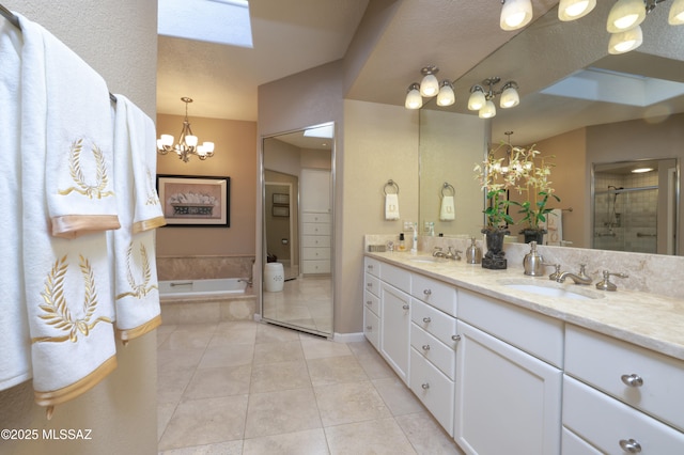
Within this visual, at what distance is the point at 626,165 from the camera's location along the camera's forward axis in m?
1.16

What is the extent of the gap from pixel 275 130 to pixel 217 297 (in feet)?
6.67

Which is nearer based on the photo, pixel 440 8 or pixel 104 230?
pixel 104 230

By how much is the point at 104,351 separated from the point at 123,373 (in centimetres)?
44

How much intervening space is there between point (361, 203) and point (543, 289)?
161 cm

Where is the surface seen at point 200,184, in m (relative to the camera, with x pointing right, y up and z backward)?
(-2.08, 0.64, -3.89)

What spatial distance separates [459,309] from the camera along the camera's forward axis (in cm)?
126

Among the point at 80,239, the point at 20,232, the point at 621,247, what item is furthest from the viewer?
the point at 621,247

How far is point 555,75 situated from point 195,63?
298 centimetres

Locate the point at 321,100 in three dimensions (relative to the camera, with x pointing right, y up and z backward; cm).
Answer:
(-21, 127, -266)

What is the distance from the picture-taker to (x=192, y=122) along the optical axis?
391 cm

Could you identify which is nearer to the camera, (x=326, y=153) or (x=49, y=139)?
(x=49, y=139)

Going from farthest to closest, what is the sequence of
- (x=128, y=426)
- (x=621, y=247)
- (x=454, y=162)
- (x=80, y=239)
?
(x=454, y=162) → (x=621, y=247) → (x=128, y=426) → (x=80, y=239)

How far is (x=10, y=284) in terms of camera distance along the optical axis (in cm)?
44

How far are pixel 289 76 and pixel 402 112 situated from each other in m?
1.30

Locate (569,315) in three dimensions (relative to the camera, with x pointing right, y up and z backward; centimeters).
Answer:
(67, -26, -78)

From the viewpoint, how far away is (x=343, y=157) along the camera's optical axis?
252cm

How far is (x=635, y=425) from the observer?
64 cm

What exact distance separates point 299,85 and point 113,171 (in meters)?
2.52

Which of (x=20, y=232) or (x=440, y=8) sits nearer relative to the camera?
(x=20, y=232)

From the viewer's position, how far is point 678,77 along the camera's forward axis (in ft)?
3.31

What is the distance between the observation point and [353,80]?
2.21m

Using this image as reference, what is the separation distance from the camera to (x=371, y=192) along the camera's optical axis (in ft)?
8.52
